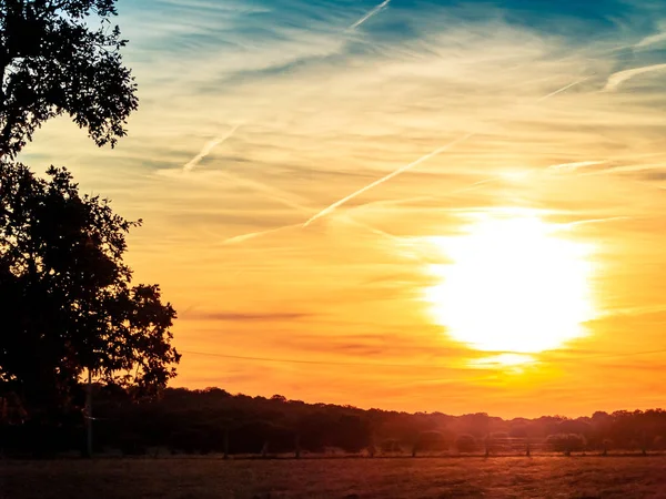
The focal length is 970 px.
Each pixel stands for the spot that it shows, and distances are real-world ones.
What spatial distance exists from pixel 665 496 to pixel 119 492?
24708mm

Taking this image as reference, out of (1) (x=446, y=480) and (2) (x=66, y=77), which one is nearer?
(2) (x=66, y=77)

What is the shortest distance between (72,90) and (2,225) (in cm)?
372

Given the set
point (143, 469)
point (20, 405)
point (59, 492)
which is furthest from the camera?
point (143, 469)

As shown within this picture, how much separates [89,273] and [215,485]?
2769cm

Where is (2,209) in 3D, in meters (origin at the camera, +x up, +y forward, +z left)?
(0.96, 23.05, 7.84)

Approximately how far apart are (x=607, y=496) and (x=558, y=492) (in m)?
3.00

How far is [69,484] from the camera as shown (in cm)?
5078

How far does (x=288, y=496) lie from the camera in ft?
139

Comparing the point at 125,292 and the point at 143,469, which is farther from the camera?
the point at 143,469

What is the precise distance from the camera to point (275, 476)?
5491 centimetres

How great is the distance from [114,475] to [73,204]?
116ft

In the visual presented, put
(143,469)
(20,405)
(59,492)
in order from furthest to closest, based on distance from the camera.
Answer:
(143,469) → (59,492) → (20,405)

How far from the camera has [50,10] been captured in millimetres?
23375

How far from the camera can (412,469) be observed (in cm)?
6038

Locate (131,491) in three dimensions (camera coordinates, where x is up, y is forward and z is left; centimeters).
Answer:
(-1164, 4659, 967)

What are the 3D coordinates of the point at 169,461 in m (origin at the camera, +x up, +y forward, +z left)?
(-15.80, 72.12, 12.17)

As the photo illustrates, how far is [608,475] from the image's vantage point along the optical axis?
4991 centimetres

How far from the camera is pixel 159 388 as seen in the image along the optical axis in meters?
25.8

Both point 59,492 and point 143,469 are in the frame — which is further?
point 143,469

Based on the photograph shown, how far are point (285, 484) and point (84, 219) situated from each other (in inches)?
1130

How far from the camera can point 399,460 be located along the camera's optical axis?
240ft

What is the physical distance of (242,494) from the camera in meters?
44.0
